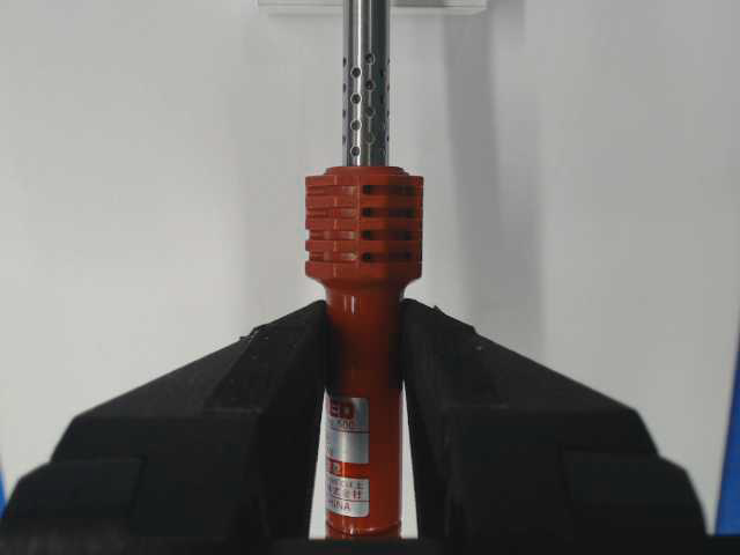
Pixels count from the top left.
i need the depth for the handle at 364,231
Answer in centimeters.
Roughly 14.9 cm from the viewpoint.
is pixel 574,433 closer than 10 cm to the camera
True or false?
true
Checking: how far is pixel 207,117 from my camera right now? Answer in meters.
The camera is 0.202 m from pixel 207,117.
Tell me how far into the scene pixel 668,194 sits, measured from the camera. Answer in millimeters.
It's roughly 218 mm from the lens.
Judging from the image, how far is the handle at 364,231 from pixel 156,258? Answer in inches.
Somewhere around 3.3 in.
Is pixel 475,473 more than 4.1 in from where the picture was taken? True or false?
false
